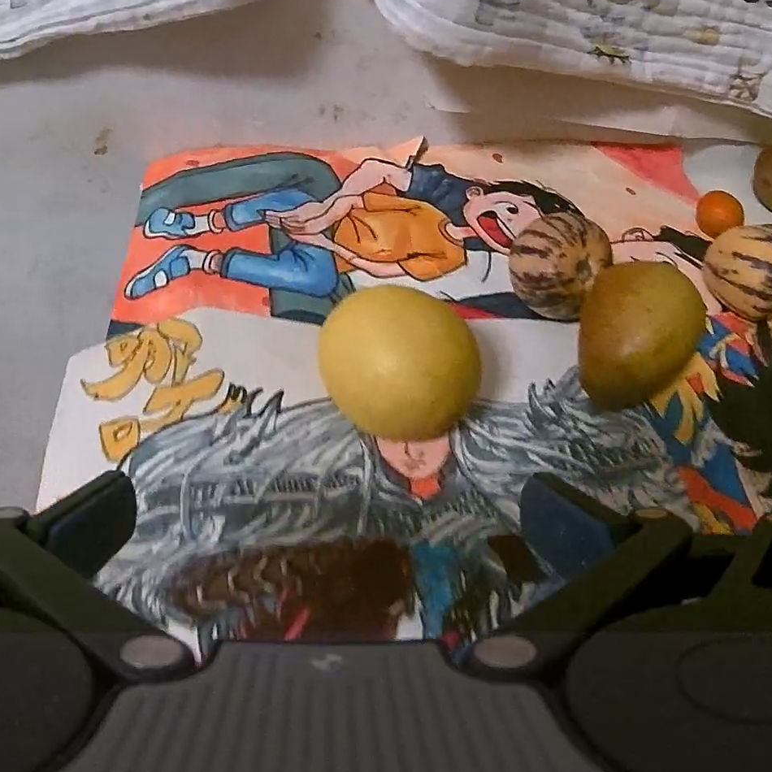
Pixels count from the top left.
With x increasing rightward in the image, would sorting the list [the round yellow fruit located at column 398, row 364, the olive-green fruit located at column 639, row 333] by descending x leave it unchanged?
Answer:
No.
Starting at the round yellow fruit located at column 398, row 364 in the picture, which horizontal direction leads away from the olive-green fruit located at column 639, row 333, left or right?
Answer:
Left.
